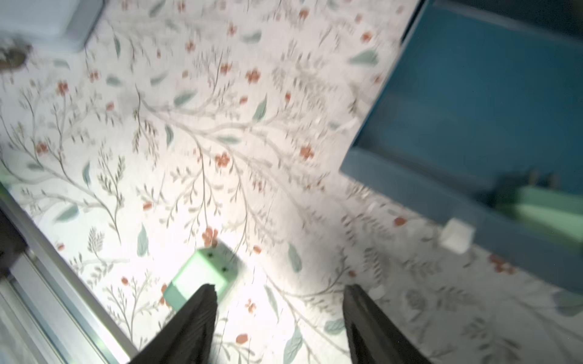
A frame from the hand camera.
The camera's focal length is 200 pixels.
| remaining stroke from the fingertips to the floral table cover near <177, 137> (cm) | 16 |
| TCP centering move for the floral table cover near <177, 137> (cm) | left: 12; up: 3 |
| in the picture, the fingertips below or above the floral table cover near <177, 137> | below |
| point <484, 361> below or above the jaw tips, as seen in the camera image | below |
